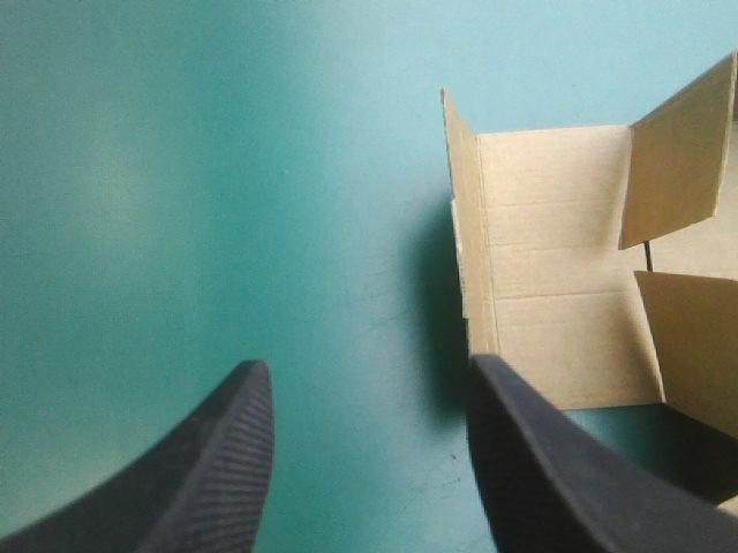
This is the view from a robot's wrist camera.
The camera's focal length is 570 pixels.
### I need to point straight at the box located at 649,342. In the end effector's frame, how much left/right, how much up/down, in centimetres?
Right by 17.6 cm; down by 10.9 cm.

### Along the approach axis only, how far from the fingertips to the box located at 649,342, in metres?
0.209 m.

